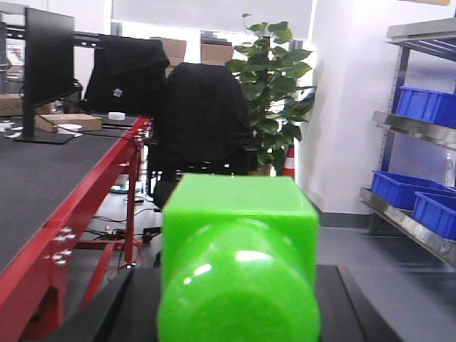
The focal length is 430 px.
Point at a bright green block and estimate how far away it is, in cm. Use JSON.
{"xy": [238, 287], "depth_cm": 7.7}
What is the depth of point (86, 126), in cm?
198.0
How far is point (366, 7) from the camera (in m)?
2.91
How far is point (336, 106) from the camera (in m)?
3.11
